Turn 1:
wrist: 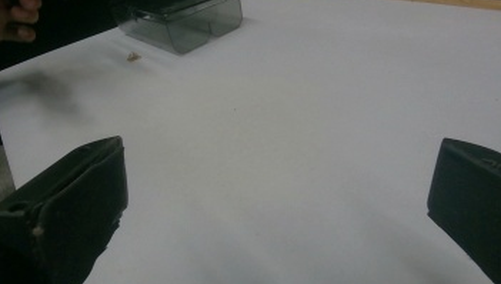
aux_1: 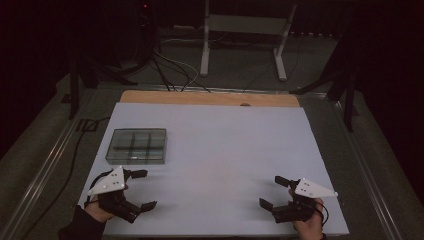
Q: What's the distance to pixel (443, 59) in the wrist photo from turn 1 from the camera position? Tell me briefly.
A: It's roughly 297 millimetres from the lens.
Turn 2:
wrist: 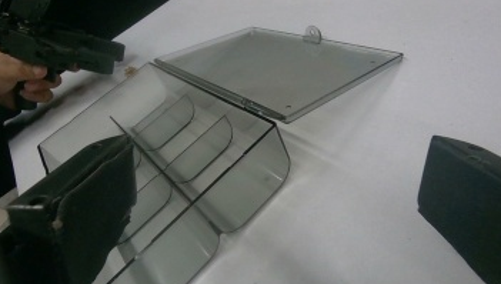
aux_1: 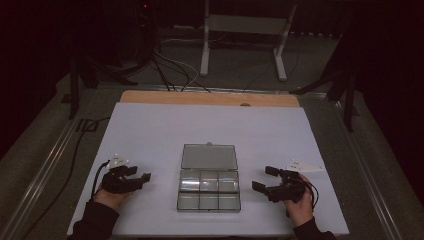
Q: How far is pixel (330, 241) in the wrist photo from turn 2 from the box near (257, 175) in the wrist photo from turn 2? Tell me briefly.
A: Looks like 51 millimetres.
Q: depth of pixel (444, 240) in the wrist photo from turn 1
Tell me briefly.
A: 163 millimetres or so.
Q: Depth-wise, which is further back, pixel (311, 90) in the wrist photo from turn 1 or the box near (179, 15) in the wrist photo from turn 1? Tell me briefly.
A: The box near (179, 15) in the wrist photo from turn 1 is the more distant one.
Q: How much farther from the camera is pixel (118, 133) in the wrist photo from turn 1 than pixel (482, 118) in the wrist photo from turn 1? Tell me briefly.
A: Around 59 millimetres deeper.
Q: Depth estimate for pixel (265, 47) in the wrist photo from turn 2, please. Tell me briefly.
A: Depth: 316 millimetres.
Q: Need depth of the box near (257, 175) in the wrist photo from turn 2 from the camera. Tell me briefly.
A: 175 millimetres from the camera.
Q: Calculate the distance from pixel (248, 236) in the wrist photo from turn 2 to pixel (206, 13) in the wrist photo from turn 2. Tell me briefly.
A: About 372 millimetres.
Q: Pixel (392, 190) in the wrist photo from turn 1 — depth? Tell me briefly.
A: Around 192 millimetres.
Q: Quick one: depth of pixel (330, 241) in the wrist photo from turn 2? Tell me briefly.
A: 161 millimetres.
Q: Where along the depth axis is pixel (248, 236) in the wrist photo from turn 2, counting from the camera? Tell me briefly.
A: Close to 180 millimetres.
